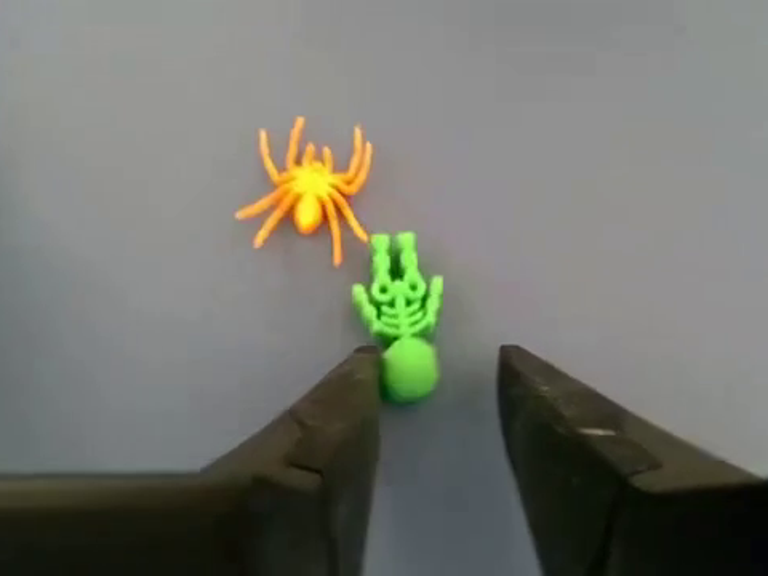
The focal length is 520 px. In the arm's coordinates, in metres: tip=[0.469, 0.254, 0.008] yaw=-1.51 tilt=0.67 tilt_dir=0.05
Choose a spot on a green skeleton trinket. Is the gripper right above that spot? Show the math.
Green skeleton trinket: pixel (400, 312)
Spot straight below the gripper: (441, 373)
Error right in the picture ≈ -0.008 m
Error up in the picture ≈ 0.012 m
Picture right, in the arm's axes = (cos(yaw), sin(yaw)) = (cos(-1.51), sin(-1.51)) = (0.061, -0.998)
Picture up, in the arm's axes = (-sin(yaw), cos(yaw)) = (0.998, 0.061)
Move = error right * picture right + error up * picture up = -0.008 * (0.061, -0.998) + 0.012 * (0.998, 0.061) = (0.011, 0.009) m
Target = tip + move = (0.469, 0.254) + (0.011, 0.009) = (0.480, 0.263) m
Distance to move = sqrt(0.011^2 + 0.009^2) = 0.014 m
Lined up (within 0.02 m)? 0.014 < 0.02, so yes
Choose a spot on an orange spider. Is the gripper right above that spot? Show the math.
Orange spider: pixel (308, 189)
Spot straight below the gripper: (441, 373)
Error right in the picture ≈ -0.030 m
Error up in the picture ≈ 0.042 m
Picture right, in the arm's axes = (cos(yaw), sin(yaw)) = (cos(-1.51), sin(-1.51)) = (0.061, -0.998)
Picture up, in the arm's axes = (-sin(yaw), cos(yaw)) = (0.998, 0.061)
Move = error right * picture right + error up * picture up = -0.030 * (0.061, -0.998) + 0.042 * (0.998, 0.061) = (0.040, 0.033) m
Target = tip + move = (0.469, 0.254) + (0.040, 0.033) = (0.509, 0.287) m
Distance to move = sqrt(0.040^2 + 0.033^2) = 0.052 m
Lined up (within 0.02 m)? 0.052 >= 0.02, so no
